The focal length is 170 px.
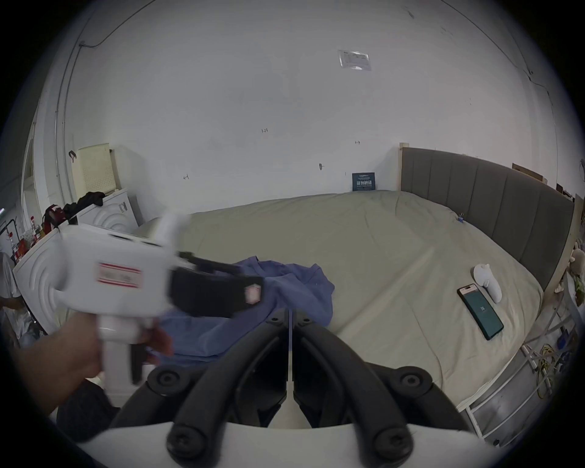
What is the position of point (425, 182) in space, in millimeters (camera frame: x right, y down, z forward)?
(748, -292, 761)

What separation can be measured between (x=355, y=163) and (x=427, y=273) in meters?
0.94

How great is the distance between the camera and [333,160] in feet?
3.52

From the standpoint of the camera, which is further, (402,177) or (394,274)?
(402,177)

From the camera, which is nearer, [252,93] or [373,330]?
[373,330]

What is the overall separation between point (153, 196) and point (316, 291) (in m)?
1.51

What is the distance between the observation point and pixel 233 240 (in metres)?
0.65

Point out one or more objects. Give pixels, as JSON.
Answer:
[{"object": "shirt", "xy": [304, 285]}, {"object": "washing machine", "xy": [104, 215]}]

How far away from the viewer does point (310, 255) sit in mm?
511

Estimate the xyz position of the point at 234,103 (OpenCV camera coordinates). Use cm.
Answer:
(-37.9, -85.3, 87.6)

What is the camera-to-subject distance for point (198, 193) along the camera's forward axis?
1.14m

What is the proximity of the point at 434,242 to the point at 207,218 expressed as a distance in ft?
3.66

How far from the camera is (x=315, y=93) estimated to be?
0.87m

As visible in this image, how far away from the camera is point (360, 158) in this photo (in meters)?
1.06

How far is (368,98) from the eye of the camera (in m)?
0.86

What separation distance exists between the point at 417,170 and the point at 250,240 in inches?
39.71

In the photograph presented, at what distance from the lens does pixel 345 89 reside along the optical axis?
2.765 ft

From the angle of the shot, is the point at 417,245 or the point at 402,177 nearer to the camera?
the point at 417,245
